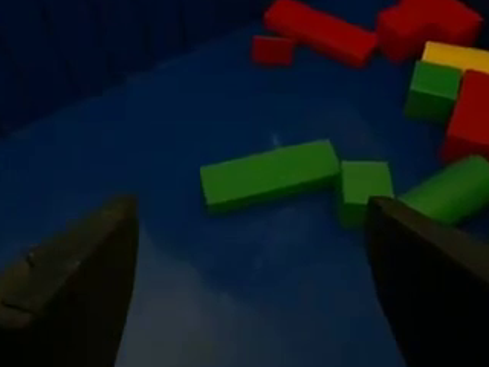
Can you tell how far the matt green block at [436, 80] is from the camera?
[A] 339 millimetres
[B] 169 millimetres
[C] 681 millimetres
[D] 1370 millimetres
A

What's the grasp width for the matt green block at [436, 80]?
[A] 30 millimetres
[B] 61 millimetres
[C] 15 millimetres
A

